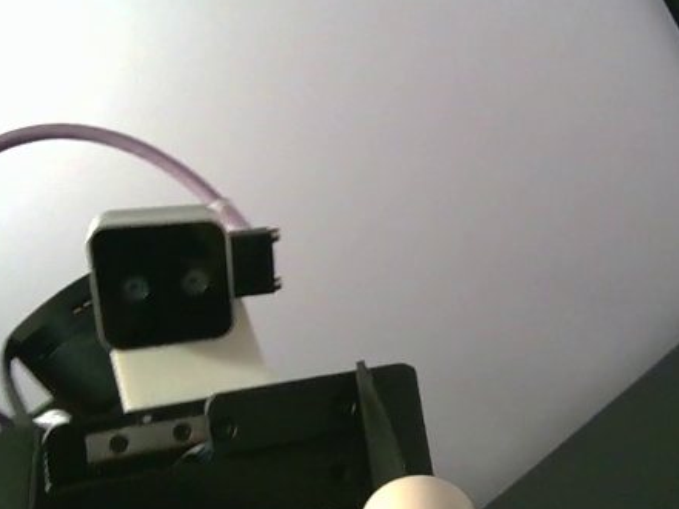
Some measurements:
- the spot at pixel column 410, row 402 to the spot at pixel column 265, row 186 dist (centimetres): 57
- camera-to-spot at pixel column 0, row 40 distance (centimetres): 71
- the spot at pixel column 644, row 157 compared to the spot at pixel column 410, row 402, nearer: spot at pixel column 410, row 402
- farthest of the spot at pixel column 120, row 226 and the spot at pixel column 522, row 103: spot at pixel column 522, row 103
- distance from the spot at pixel column 120, row 226 to the spot at pixel column 522, row 103 (centimetres): 67
- the spot at pixel column 265, row 186 distance from lens (centimetres): 75
- the spot at pixel column 213, row 165 camera distance (centimetres): 74
